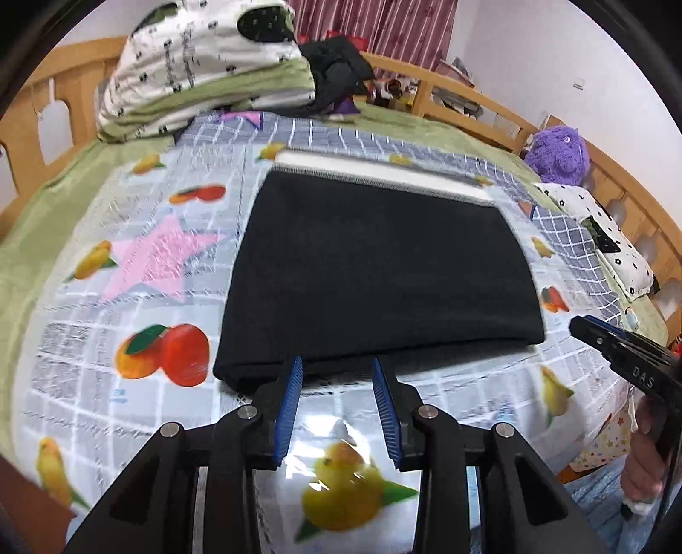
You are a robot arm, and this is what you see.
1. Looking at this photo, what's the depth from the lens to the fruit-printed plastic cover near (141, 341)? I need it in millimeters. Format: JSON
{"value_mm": 165}
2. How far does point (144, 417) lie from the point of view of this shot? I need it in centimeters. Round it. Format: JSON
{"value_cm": 13}
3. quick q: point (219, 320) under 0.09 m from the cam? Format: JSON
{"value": false}
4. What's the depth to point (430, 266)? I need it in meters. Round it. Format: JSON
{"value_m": 0.22}
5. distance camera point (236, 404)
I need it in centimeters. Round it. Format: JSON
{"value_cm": 16}
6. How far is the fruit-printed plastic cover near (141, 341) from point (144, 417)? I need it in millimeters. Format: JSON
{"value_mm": 63}
